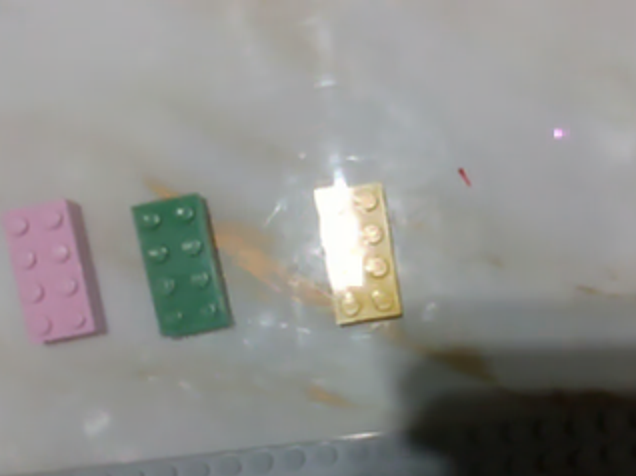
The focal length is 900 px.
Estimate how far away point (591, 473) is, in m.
0.228
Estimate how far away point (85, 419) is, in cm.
22.7
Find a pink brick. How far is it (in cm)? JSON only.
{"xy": [47, 241], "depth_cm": 21.6}
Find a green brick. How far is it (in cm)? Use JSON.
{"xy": [171, 221], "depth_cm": 21.6}
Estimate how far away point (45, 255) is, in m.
0.216
